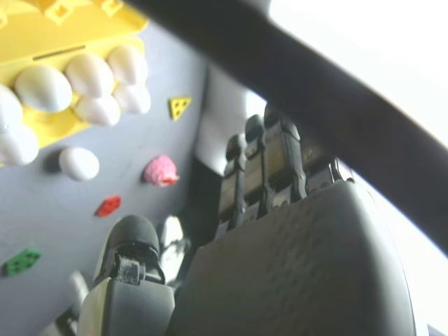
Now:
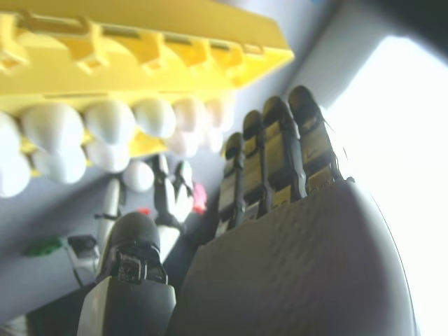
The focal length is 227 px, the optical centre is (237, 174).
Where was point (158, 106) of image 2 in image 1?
[40, 74]
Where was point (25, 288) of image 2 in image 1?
[29, 304]
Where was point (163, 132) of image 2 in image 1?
[59, 103]
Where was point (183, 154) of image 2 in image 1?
[106, 124]
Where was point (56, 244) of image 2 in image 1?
[32, 256]
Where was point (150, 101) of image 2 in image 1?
[28, 71]
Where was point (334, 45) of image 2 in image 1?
out of view
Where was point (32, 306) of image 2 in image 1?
[50, 317]
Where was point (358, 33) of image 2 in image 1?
out of view
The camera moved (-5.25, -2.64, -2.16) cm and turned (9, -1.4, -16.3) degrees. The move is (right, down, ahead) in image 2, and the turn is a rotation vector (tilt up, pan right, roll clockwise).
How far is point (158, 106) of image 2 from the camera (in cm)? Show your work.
Match in image 1: (40, 74)
Lens distortion: small
With the camera's turn undone = (40, 74) rotated by (-9, 1.4, 16.3) degrees = (90, 70)
Disparity in x = 90 - 158 = -68 px
Pixels from centre = 90 - 237 = -147 px
Depth = (focal length × move right - pixels from centre × move ahead) / disparity = (227 × (-5.25) - (-147) × (-2.16)) / (-68) = (-1191.75 - 317.52) / (-68) = -1509.27 / (-68) = 22.2 cm
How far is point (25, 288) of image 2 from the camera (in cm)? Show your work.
Match in image 1: (29, 304)
Lens distortion: too large to triangulate
Depth ≈ 43.4 cm
